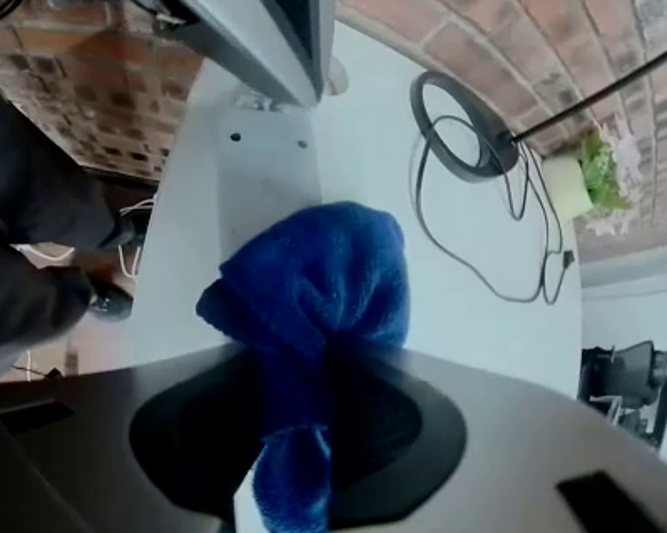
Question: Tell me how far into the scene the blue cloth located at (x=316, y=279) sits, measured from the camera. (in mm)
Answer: 102 mm.

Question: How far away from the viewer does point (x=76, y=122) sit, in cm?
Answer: 31.4 cm.

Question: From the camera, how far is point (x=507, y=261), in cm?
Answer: 28.7 cm.

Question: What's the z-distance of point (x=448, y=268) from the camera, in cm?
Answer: 22.5 cm.

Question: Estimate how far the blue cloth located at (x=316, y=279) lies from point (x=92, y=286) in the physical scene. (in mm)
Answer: 811 mm.

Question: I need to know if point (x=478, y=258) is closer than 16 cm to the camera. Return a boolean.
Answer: False

